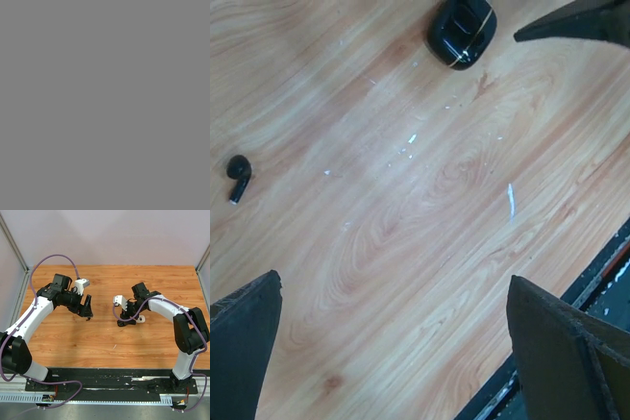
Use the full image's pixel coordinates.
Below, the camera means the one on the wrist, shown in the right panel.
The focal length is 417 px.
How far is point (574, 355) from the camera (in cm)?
9.3
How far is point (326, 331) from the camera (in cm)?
31.5
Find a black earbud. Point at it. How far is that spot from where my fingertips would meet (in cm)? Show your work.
Where the fingertips would meet: pixel (393, 283), depth: about 14.9 cm
Black earbud: pixel (237, 175), depth: about 26.5 cm
Forward = object depth - fingertip depth = 26.5 - 14.9 = 11.6 cm
Right of the fingertips: about -10.1 cm
Down from the fingertips: about -5.5 cm
Straight-line distance = sqrt(forward^2 + right^2 + down^2) = sqrt(11.6^2 + (-10.1)^2 + (-5.5)^2) = 16.3 cm
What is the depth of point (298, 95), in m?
0.281
